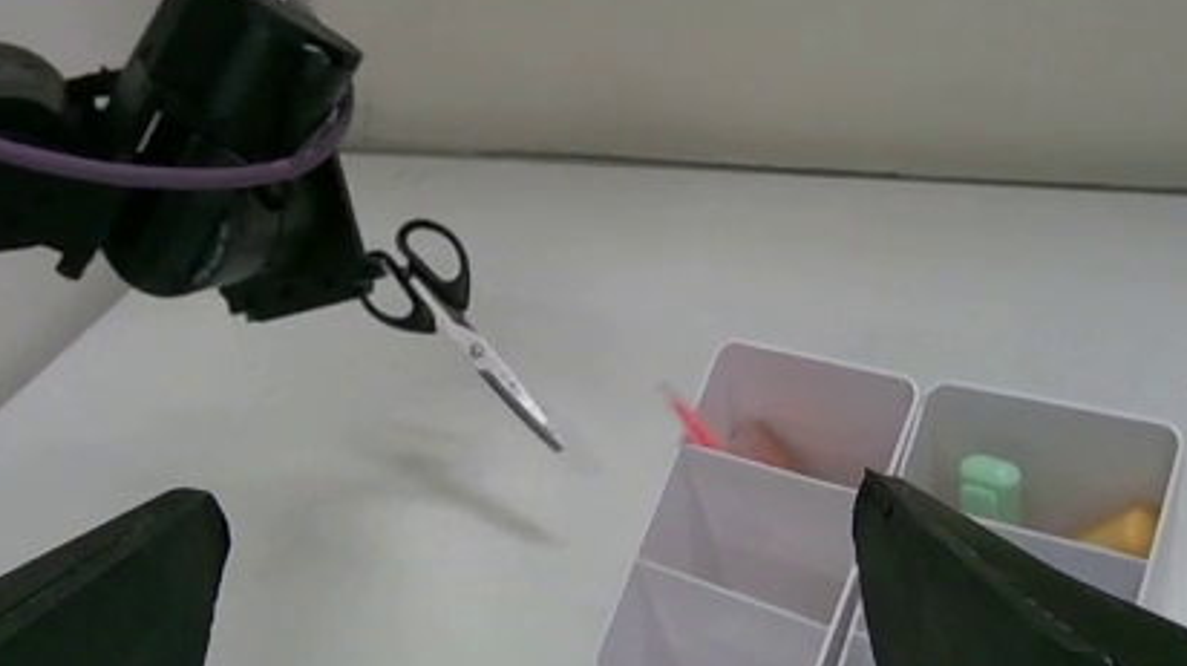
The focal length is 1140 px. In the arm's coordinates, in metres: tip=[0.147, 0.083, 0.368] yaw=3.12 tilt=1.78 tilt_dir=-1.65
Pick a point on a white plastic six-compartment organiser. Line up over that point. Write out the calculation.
White plastic six-compartment organiser: pixel (733, 661)
Spot straight below the gripper: below the image
Offset right in the image ≈ -0.015 m
Offset up in the image ≈ 0.211 m
Image right, in the arm's axes = (cos(yaw), sin(yaw)) = (cos(3.12), sin(3.12)) = (-1.000, 0.022)
Image up, in the arm's axes = (-sin(yaw), cos(yaw)) = (-0.022, -1.000)
Move = offset right · image right + offset up · image up = -0.015 · (-1.000, 0.022) + 0.211 · (-0.022, -1.000) = (0.010, -0.211) m
Goal = tip + move = (0.147, 0.083) + (0.010, -0.211) = (0.157, -0.128) m
Distance to move = √(0.010² + (-0.211)²) = 0.211 m
Lined up before the move (within 0.02 m)? 0.211 ≥ 0.02, so no
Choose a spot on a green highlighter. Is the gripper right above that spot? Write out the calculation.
Green highlighter: pixel (989, 480)
Spot straight below the gripper: below the image
Offset right in the image ≈ 0.101 m
Offset up in the image ≈ 0.211 m
Image right, in the arm's axes = (cos(yaw), sin(yaw)) = (cos(3.12), sin(3.12)) = (-1.000, 0.022)
Image up, in the arm's axes = (-sin(yaw), cos(yaw)) = (-0.022, -1.000)
Move = offset right · image right + offset up · image up = 0.101 · (-1.000, 0.022) + 0.211 · (-0.022, -1.000) = (-0.106, -0.209) m
Goal = tip + move = (0.147, 0.083) + (-0.106, -0.209) = (0.041, -0.126) m
Distance to move = √((-0.106)² + (-0.209)²) = 0.234 m
Lined up (within 0.02 m)? 0.234 ≥ 0.02, so no
